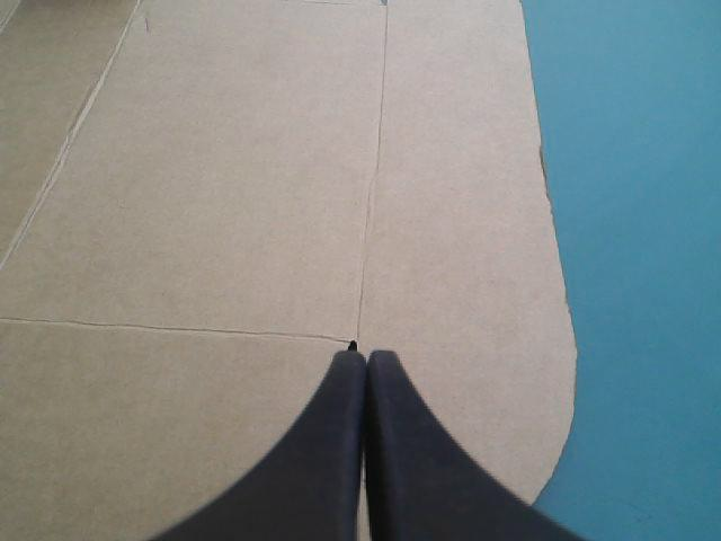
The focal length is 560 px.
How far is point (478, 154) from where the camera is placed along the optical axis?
0.32 meters

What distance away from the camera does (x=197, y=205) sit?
0.974 feet

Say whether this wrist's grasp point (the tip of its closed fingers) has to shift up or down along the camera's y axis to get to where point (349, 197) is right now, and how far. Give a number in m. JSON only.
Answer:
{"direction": "up", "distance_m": 0.057}

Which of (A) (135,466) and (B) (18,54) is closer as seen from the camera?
(A) (135,466)

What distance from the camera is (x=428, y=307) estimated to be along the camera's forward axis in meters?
0.26

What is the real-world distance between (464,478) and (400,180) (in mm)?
242

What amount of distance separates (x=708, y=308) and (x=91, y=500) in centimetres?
28.0

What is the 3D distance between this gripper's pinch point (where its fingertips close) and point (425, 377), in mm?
128

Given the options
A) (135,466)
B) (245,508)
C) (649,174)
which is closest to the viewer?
(245,508)

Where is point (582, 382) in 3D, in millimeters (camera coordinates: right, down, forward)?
(97, 60, 243)

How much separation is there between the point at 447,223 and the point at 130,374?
0.550 ft

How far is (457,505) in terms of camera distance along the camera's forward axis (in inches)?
2.62

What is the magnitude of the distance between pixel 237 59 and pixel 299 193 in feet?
0.42

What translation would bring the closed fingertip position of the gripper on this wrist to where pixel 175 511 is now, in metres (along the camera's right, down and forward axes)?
(-0.072, 0.070, 0.093)

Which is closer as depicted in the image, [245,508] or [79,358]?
[245,508]

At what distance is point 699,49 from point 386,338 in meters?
0.29

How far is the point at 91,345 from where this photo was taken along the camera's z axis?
0.25m

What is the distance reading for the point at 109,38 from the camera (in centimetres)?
37.6

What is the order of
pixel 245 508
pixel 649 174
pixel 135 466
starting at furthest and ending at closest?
pixel 649 174 → pixel 135 466 → pixel 245 508

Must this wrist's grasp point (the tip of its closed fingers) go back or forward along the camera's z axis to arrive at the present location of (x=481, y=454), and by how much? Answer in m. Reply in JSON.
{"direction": "forward", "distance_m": 0.104}

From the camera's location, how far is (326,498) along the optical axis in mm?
67

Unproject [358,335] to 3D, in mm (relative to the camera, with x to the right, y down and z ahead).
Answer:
(0, 42, 255)

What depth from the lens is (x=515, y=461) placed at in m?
0.23

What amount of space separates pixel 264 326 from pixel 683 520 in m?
0.19

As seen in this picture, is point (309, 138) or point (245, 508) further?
point (309, 138)

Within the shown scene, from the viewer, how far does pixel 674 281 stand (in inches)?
10.67

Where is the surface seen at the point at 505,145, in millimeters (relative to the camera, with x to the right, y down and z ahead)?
(84, -56, 320)
